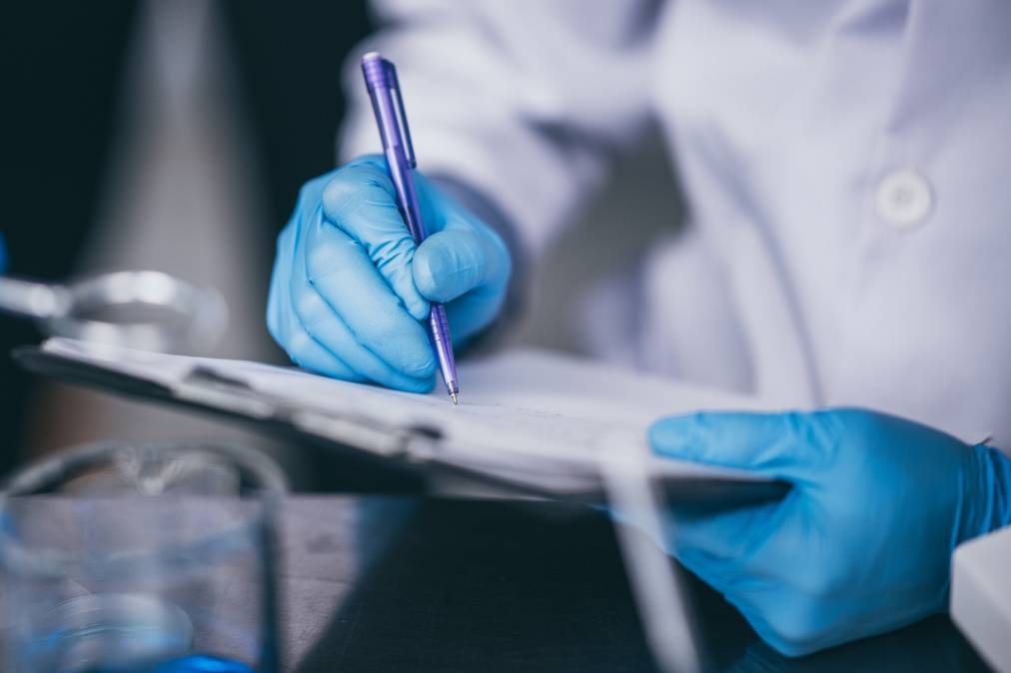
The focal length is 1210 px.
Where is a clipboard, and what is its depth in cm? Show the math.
Position in the image: (396, 441)
Opposite edges: (19, 362), (777, 496)
Span in pixels = √((777 − 19)² + (496 − 362)²) = 770 px
Actual span ≈ 24.5 cm
Depth = focal length × actual span / span in pixels = 1210 × 24.5 / 770 = 38.5 cm
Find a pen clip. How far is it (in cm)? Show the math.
Position in the image: (401, 113)
Opposite edges: (388, 61), (413, 167)
Span in pixels = √((413 − 388)² + (167 − 61)²) = 109 px
Actual span ≈ 4.2 cm
Depth = focal length × actual span / span in pixels = 1210 × 4.2 / 109 = 46.6 cm
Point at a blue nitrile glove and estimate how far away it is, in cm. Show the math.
Position in the image: (378, 278)
Opposite edges: (271, 292), (509, 262)
Span in pixels = √((509 − 271)² + (292 − 262)²) = 240 px
Actual span ≈ 9.4 cm
Depth = focal length × actual span / span in pixels = 1210 × 9.4 / 240 = 47.4 cm
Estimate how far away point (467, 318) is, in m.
0.531
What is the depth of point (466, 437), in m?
0.361
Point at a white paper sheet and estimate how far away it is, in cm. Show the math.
Position in the image: (485, 414)
Opposite edges: (50, 348), (757, 404)
Span in pixels = √((757 − 50)² + (404 − 348)²) = 709 px
Actual span ≈ 24.2 cm
Depth = focal length × actual span / span in pixels = 1210 × 24.2 / 709 = 41.3 cm
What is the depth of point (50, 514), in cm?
51.1
